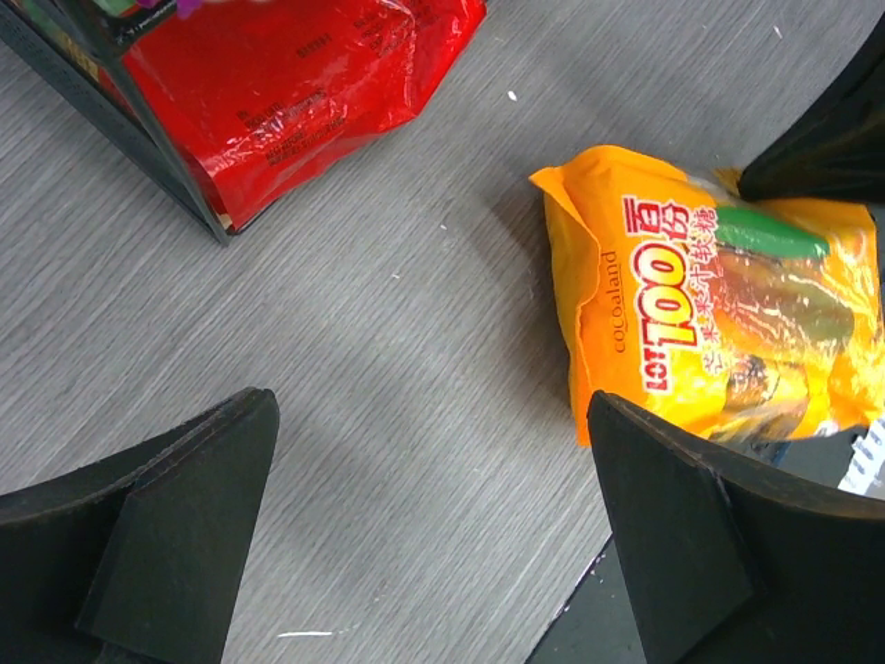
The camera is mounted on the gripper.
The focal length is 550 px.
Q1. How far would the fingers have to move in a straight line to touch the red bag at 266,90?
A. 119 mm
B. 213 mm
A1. A. 119 mm

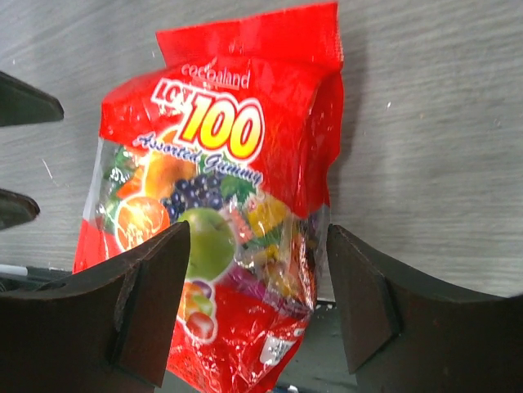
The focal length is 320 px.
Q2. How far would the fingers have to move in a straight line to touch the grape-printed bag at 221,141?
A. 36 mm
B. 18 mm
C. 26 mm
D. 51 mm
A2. D. 51 mm

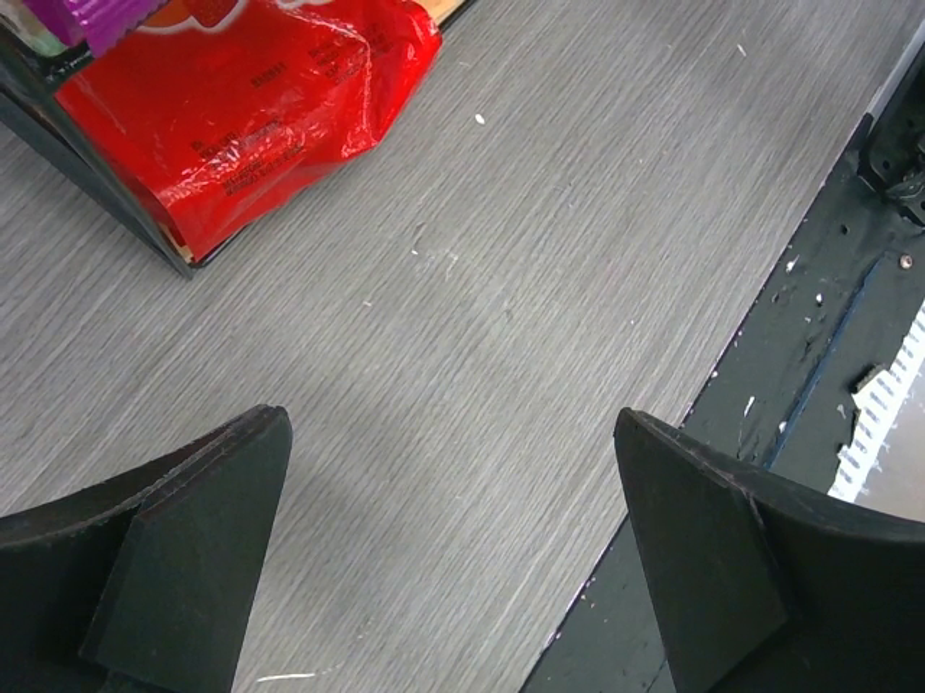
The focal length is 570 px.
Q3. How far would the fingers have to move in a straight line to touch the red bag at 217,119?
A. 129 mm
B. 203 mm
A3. A. 129 mm

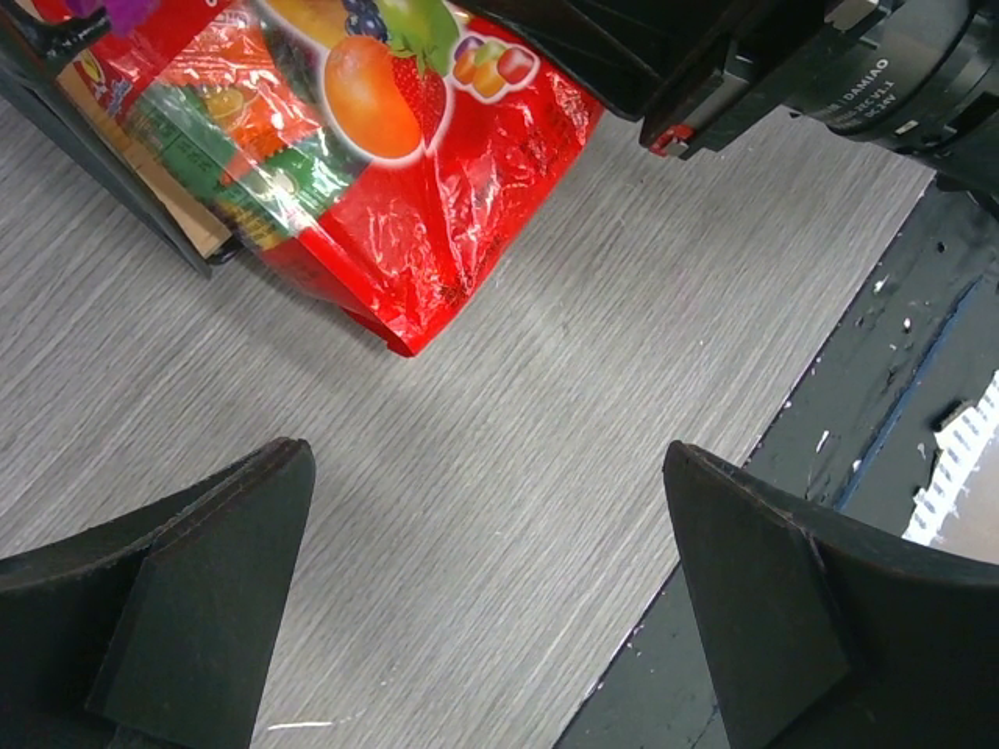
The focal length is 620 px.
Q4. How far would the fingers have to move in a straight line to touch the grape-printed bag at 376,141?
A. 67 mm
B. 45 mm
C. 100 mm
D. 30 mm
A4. C. 100 mm

